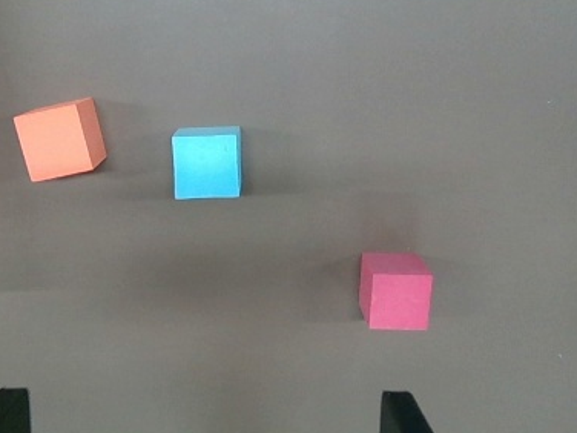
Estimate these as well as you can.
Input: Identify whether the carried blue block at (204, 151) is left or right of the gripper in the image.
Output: left
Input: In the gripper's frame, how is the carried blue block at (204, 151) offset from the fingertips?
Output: 1.1 in to the left, 2.2 in up, 15.1 in forward
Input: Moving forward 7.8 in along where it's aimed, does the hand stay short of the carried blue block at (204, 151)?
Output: yes
